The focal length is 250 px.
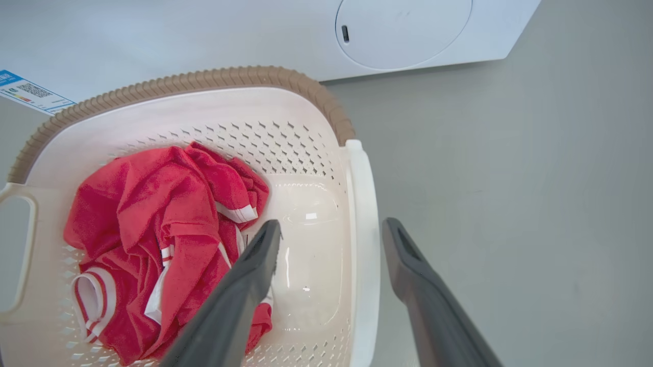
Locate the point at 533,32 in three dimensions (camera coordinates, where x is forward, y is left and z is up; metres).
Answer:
(0.270, -0.230, 0.191)

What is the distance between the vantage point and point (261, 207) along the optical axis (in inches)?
10.14

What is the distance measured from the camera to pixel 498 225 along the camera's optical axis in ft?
0.824

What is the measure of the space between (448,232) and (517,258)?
0.219 ft

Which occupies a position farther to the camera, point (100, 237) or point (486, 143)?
point (486, 143)

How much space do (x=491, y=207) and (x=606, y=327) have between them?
5.54 inches

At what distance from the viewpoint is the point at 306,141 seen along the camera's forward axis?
0.649 feet

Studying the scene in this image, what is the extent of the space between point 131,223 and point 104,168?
54 mm

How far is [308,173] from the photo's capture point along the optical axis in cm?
24.1

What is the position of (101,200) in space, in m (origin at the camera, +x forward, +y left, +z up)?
(0.213, 0.194, 0.003)

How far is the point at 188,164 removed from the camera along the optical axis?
0.716 ft

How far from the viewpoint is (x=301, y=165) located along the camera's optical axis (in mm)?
232

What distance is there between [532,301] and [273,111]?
28.2 centimetres

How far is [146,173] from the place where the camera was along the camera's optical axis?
205 millimetres

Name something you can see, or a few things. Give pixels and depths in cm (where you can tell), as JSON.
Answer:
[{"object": "white washing machine", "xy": [203, 30]}, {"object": "basket", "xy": [286, 137], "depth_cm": 20.2}]

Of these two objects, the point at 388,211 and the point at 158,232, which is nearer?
the point at 158,232

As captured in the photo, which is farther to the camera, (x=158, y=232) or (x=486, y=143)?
(x=486, y=143)

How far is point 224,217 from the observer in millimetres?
253
